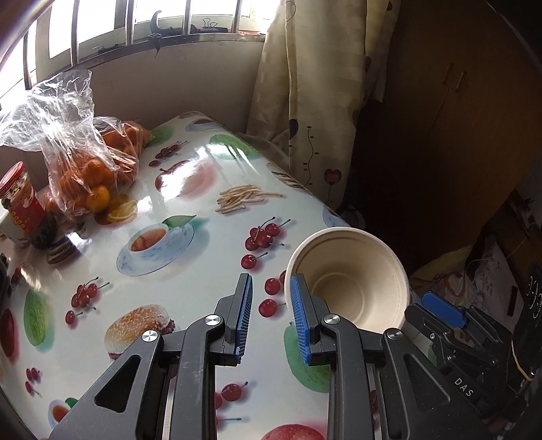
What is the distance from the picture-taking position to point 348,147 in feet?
1.37

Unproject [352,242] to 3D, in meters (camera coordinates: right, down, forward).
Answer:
(0.090, 0.016, 0.212)

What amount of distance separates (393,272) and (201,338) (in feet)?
0.66

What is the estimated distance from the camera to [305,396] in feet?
0.49

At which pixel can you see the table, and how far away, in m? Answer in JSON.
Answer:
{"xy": [190, 281], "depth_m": 0.210}

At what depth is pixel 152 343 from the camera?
6.1cm

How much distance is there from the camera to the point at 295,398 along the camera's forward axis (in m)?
0.15

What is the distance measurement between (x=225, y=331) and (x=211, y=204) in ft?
0.73

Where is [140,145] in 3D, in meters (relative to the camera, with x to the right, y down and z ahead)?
(-0.231, -0.147, 0.302)

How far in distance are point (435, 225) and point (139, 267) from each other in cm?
96.4

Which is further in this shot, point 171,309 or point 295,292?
point 171,309

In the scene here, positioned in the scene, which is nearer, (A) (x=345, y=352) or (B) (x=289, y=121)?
(A) (x=345, y=352)

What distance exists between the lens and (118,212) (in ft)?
0.81

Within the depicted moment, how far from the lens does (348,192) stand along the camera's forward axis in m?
0.66

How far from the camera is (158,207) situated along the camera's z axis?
0.26 meters

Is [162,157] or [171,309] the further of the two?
[162,157]

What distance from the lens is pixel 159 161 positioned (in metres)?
0.32

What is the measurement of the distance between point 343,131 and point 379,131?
1.484 ft
